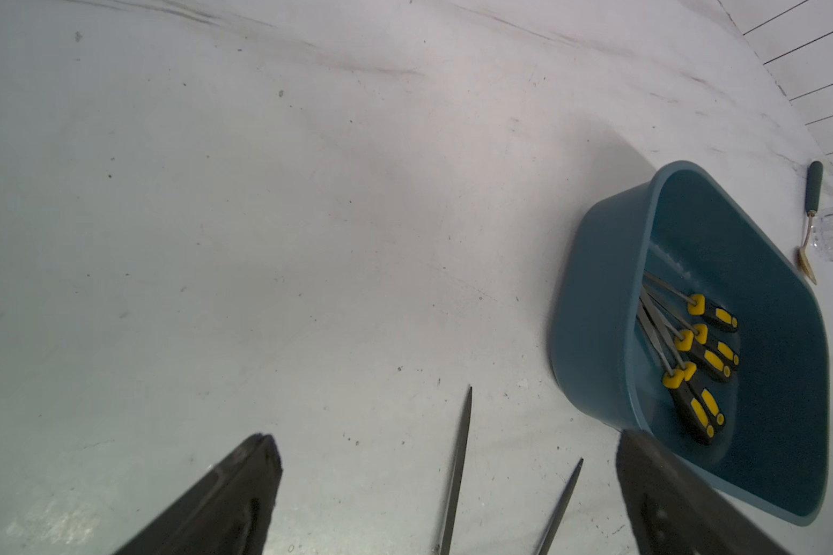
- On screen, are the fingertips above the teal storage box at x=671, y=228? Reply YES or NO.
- NO.
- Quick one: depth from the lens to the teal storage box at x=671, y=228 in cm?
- ~27.8 cm.
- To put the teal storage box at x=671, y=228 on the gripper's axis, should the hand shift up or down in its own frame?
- Down.
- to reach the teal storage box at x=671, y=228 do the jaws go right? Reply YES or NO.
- YES.
